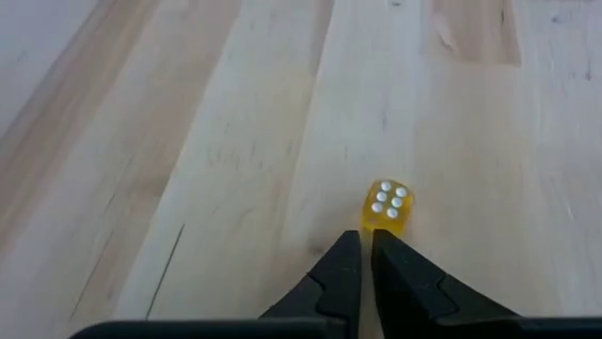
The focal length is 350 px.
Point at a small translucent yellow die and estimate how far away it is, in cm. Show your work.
Position in the image: (387, 204)
Edges: (380, 227), (395, 181)
Span in pixels = √((395 - 380)² + (227 - 181)²) = 48 px
Actual span ≈ 1.6 cm
Distance = focal length × actual span / span in pixels = 350 × 1.6 / 48 = 11.7 cm
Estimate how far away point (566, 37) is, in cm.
15.1
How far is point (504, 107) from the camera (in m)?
0.133
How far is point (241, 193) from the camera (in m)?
0.119
